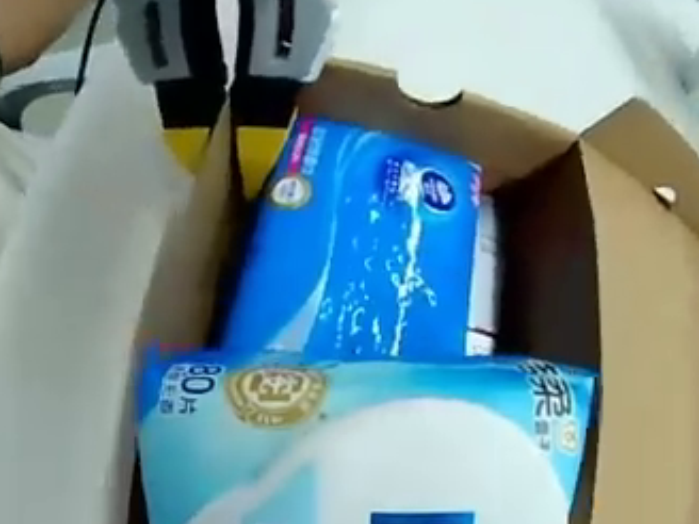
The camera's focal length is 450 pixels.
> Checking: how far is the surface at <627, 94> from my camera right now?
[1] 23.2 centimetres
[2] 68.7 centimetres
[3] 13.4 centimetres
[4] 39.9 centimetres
4
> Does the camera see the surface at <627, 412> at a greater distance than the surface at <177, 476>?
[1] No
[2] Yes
2
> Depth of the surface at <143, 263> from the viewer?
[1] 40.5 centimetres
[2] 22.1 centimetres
2
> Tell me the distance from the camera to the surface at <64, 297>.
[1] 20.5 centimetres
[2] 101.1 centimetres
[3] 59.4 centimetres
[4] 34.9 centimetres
1
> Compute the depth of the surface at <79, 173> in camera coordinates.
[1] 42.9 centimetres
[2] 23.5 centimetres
2
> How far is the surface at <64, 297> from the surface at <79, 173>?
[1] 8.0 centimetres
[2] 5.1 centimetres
1
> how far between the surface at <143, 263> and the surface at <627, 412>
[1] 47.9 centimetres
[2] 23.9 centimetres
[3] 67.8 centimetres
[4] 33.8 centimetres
2
